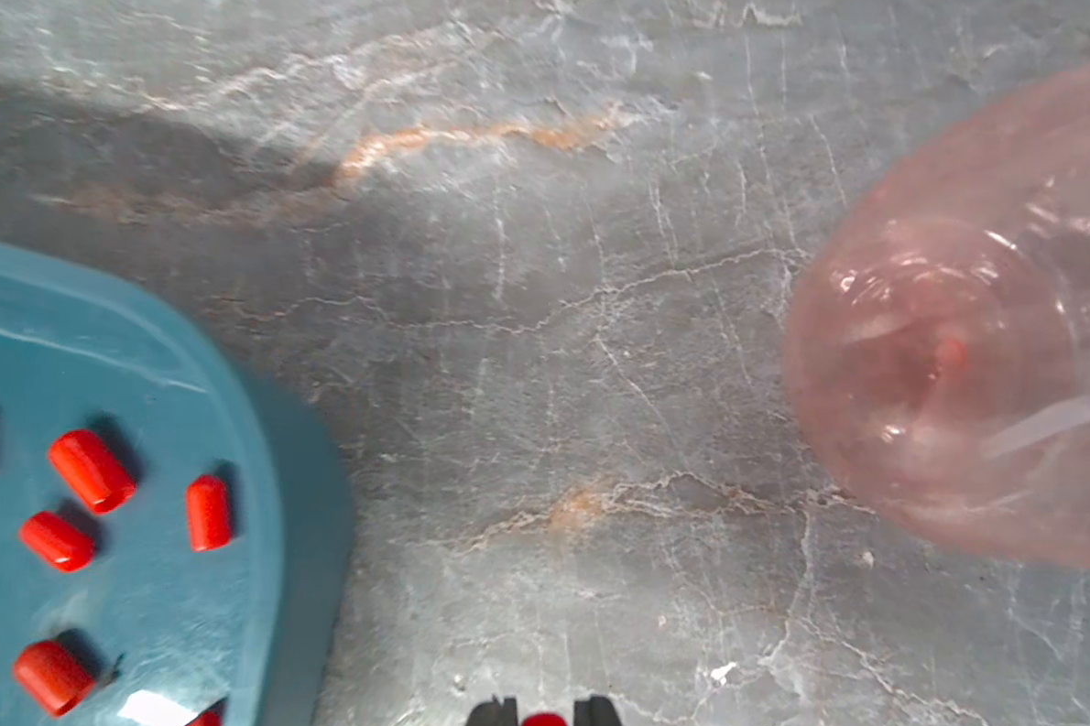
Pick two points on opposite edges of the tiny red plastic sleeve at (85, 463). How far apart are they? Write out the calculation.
Actual size ≈ 2.3 cm
Endpoints: (63, 435), (120, 505)
Apparent size = √((120 - 63)² + (505 - 435)²) = 90 px
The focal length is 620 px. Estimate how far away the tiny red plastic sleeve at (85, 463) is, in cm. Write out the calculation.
Distance from the camera = focal length · actual size / apparent size = 620 · 2.3 / 90 = 15.8 cm
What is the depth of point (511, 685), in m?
0.17
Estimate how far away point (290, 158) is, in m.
0.18
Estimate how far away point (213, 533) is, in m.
0.16
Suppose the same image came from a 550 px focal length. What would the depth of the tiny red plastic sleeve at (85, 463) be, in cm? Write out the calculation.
Distance from the camera = focal length · actual size / apparent size = 550 · 2.3 / 90 = 14.1 cm
